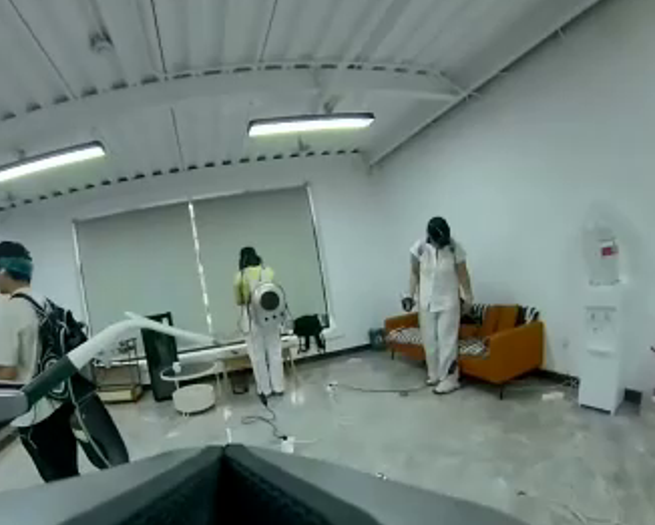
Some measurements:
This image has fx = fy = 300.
Operator: How far does the camera sit from the point at (256, 435)? I need it in m.
Robot: 2.26
Operator: How much distance separates the camera from the point at (499, 256)? I need it in m.
Robot: 3.15
Operator: How far away does the point at (230, 250) sit from the point where this was shot? I need it in m.
Robot: 4.14
Operator: Please identify which of the point at (163, 204) and the point at (334, 294) is nearest the camera.
Robot: point at (163, 204)
Operator: What's the camera depth reading for the point at (451, 141)? I need it in m.
Robot: 3.48
Operator: Find the distance between the point at (63, 270) and the camera. I need it in m.
Robot: 3.12
Operator: I want to know how far the point at (334, 294) is from the point at (499, 256). I need it in m.
Robot: 2.24
Operator: need distance the point at (451, 141) to the point at (230, 250)
I need it in m.
Robot: 3.09
